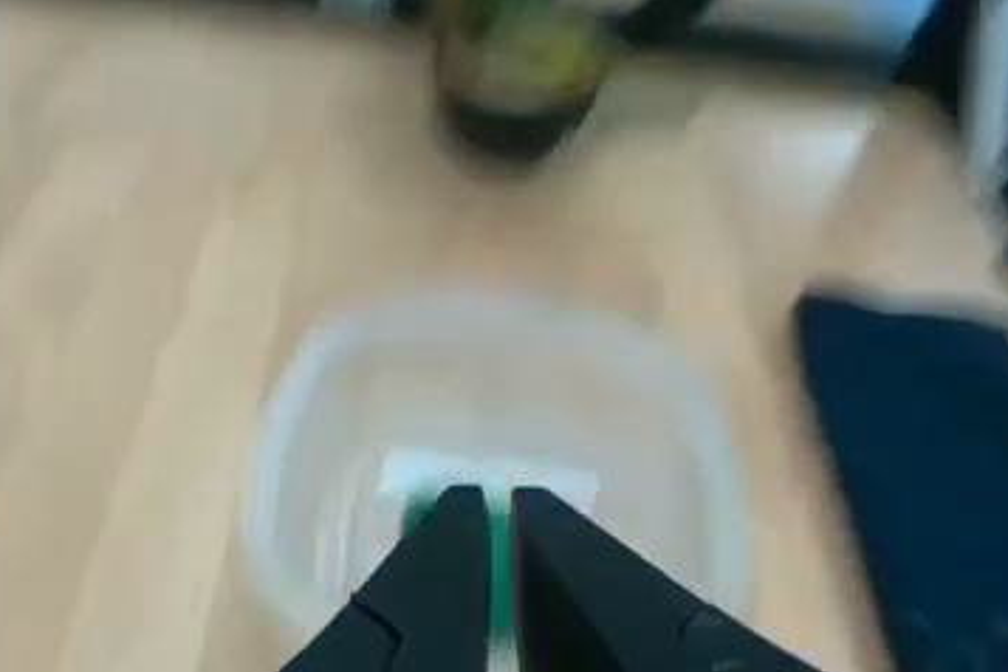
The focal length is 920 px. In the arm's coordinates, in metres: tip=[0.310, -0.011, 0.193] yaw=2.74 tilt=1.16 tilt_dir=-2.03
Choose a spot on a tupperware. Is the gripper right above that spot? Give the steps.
Tupperware: pixel (645, 436)
Where the gripper would land: below the picture
Offset right in the picture: about 0.104 m
Offset up in the picture: about 0.188 m
Picture right, in the arm's axes = (cos(yaw), sin(yaw)) = (cos(2.74), sin(2.74)) = (-0.920, 0.391)
Picture up, in the arm's axes = (-sin(yaw), cos(yaw)) = (-0.391, -0.920)
Move = offset right * picture right + offset up * picture up = 0.104 * (-0.920, 0.391) + 0.188 * (-0.391, -0.920) = (-0.169, -0.132) m
New position = tip + move = (0.310, -0.011) + (-0.169, -0.132) = (0.141, -0.143) m
Length of the move = sqrt((-0.169)^2 + (-0.132)^2) = 0.214 m
Lined up (within 0.02 m)? 0.214 >= 0.02, so no
